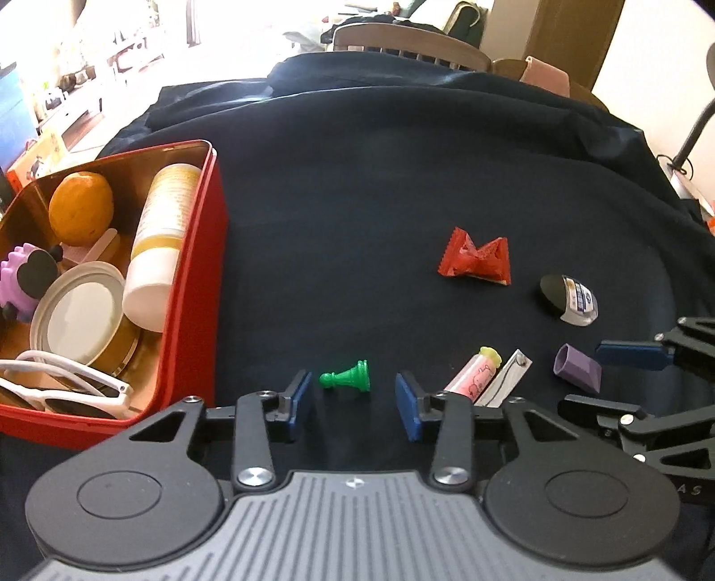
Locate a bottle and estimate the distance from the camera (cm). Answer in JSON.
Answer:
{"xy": [156, 241], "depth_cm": 15.0}

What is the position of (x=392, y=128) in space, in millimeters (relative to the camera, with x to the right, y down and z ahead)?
(39, -167, 299)

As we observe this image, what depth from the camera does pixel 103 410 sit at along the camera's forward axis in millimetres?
106

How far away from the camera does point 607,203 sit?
304mm

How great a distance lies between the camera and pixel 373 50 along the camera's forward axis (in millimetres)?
780

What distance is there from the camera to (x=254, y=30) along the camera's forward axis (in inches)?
101.55

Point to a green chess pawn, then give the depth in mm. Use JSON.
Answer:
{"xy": [346, 378], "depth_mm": 166}

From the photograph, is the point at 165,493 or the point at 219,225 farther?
the point at 219,225

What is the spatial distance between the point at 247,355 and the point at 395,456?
96 millimetres

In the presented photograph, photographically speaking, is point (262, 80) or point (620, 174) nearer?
point (620, 174)

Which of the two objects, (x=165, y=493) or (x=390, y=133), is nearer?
(x=165, y=493)

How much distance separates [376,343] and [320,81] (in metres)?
0.332

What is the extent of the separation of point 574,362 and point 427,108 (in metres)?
0.272

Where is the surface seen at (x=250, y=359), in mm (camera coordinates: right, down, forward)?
(-56, 33, 177)

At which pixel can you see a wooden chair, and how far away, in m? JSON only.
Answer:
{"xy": [402, 43], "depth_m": 0.752}

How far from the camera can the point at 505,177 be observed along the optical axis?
29.9cm

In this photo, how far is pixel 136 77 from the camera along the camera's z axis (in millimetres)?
2442

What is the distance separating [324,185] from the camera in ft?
0.867

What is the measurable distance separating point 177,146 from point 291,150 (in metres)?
0.116

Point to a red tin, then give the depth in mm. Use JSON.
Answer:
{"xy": [196, 286], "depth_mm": 148}

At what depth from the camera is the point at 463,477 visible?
61 millimetres
